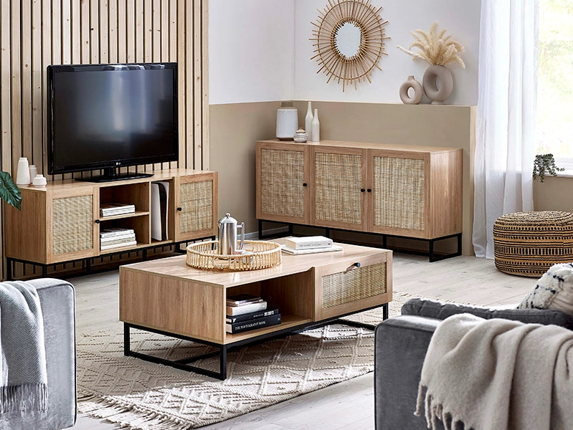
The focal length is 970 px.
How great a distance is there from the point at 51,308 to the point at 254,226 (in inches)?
198

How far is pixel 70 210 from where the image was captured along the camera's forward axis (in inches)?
235

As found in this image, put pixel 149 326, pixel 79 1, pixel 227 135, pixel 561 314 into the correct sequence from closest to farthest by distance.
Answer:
pixel 561 314 < pixel 149 326 < pixel 79 1 < pixel 227 135

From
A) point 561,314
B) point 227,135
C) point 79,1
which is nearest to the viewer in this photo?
point 561,314

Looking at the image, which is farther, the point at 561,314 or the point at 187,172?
the point at 187,172

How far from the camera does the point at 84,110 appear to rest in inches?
246

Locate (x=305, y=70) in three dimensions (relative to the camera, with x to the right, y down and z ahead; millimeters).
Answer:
(156, -1210, 8154)

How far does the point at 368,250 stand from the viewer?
4839 millimetres

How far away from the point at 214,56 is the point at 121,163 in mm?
1440

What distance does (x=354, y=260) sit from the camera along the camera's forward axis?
183 inches

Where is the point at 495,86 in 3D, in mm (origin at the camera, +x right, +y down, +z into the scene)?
(1488, -915, 6921)

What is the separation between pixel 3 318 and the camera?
2.82 m

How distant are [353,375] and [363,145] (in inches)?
135

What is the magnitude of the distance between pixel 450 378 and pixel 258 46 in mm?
5741

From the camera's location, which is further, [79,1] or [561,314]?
[79,1]

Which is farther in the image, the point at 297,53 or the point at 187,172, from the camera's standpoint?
the point at 297,53

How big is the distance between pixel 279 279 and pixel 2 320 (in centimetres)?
191

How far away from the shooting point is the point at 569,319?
261cm

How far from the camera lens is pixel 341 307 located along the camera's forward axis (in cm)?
459

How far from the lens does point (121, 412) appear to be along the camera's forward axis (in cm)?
373

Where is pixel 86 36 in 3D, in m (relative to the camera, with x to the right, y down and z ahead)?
(-1.33, -1.18, 6.47)

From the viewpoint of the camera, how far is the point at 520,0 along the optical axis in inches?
266

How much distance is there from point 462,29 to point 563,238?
1.76 meters
